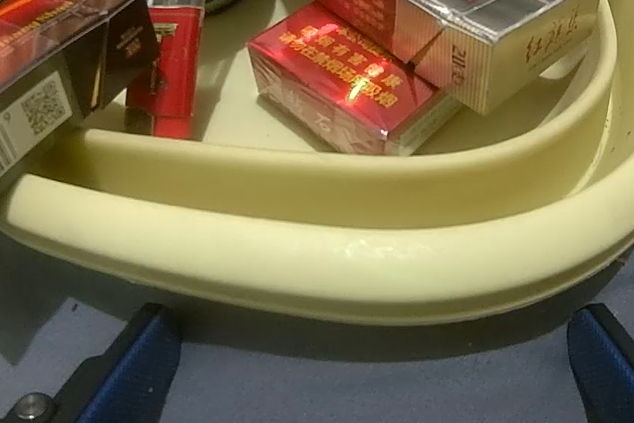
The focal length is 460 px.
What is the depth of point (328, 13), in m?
0.137
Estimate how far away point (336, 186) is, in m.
0.093
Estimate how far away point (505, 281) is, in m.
0.077
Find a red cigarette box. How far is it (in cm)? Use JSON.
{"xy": [317, 68], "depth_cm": 12.5}
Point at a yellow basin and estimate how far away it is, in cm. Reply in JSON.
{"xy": [562, 139], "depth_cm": 10.6}
